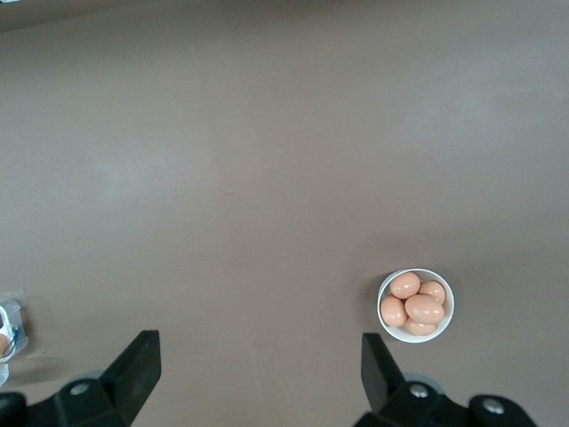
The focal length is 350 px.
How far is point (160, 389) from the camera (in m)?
0.60
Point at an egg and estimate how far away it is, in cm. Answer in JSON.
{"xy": [405, 285], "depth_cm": 52.3}
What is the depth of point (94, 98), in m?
0.56
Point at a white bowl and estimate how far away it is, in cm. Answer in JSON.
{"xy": [425, 275], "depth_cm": 54.2}
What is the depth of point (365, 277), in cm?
57.0
